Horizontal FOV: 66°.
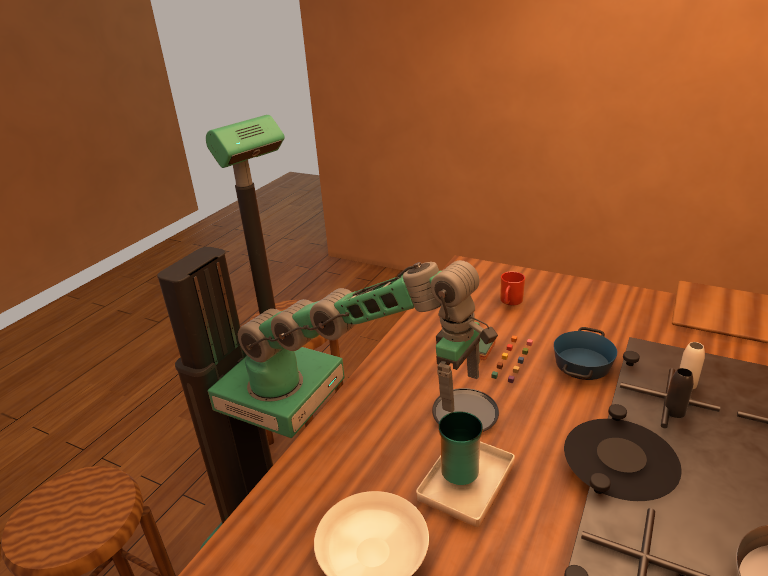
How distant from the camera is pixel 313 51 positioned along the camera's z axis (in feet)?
12.315

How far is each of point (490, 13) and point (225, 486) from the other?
8.838ft

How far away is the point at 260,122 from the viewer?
59.87 inches

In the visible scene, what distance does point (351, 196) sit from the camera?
4155mm

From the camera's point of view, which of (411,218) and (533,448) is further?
(411,218)

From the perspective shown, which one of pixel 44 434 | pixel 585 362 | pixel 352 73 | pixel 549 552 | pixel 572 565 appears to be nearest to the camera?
pixel 572 565

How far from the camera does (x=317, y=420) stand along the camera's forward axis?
1619 mm

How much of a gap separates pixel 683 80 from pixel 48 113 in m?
3.993

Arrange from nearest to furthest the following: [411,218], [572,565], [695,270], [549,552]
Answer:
[572,565]
[549,552]
[695,270]
[411,218]

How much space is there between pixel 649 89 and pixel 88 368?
3445 millimetres

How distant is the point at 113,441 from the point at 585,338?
7.592 ft

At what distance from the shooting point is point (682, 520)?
1232 mm

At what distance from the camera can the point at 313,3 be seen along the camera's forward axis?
359.9cm

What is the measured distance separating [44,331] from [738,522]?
392.5 centimetres

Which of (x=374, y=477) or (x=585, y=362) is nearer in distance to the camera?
(x=374, y=477)

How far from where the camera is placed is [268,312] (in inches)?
63.91

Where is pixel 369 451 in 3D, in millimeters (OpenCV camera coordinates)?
(-37, 421, 1508)

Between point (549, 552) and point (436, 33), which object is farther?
point (436, 33)

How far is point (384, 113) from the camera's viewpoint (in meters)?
3.728

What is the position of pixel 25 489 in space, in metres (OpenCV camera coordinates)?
(-1.624, 0.913, 2.654)

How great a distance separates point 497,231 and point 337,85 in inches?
55.05

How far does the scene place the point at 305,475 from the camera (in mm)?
1451

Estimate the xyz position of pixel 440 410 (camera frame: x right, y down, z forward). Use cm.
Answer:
(15.6, 33.8, 161.9)
